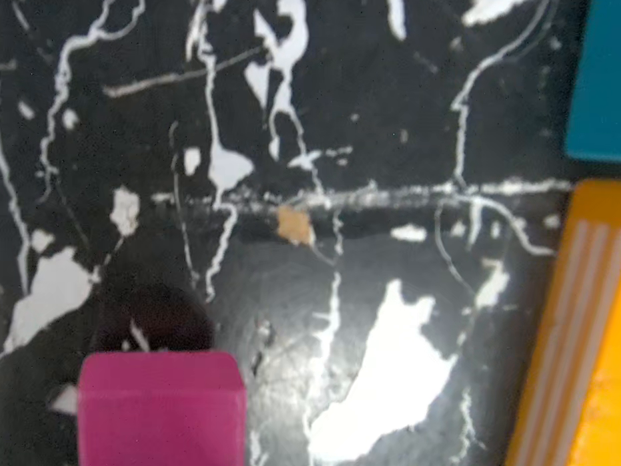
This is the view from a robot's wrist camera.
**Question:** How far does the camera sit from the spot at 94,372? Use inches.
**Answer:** Estimated at 2.6 in.

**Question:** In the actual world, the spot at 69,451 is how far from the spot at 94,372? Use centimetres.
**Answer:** Roughly 3.1 cm.

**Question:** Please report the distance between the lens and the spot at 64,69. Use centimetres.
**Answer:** 7.1 cm, roughly.

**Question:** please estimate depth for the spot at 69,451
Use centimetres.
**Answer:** Looks like 8.3 cm.

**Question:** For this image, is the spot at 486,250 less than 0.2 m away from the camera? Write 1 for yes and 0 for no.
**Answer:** 1

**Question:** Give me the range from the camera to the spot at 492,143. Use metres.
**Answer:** 0.102 m or so.

